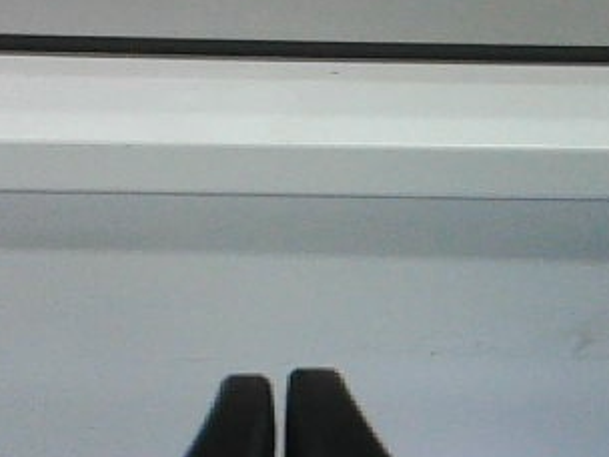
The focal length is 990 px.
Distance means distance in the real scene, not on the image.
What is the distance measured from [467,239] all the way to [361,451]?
28.0 centimetres

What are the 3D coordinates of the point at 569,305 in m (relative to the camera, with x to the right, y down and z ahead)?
(0.102, 0.030, 0.389)

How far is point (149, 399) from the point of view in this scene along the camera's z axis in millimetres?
397

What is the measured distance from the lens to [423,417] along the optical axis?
0.410 metres

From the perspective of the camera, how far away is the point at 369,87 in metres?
0.364

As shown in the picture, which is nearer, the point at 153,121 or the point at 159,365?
the point at 153,121

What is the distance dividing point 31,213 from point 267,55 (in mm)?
111

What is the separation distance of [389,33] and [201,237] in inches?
4.29

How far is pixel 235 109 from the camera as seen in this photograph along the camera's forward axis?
35.0 cm

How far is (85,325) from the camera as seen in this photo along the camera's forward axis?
377 mm

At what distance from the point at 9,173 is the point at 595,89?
0.706 feet

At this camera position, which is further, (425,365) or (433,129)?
(425,365)

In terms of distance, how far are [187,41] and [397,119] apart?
3.70 inches

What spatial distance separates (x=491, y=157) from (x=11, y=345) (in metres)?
0.194

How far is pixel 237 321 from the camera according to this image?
381 millimetres

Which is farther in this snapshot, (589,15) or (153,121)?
(589,15)

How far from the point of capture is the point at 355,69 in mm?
375

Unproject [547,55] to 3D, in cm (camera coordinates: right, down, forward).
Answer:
(9.6, -6.9, 39.6)

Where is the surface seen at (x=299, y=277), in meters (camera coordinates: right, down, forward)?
(-0.002, 0.018, 0.373)

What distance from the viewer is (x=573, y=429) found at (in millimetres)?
418

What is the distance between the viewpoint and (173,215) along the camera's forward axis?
355 mm
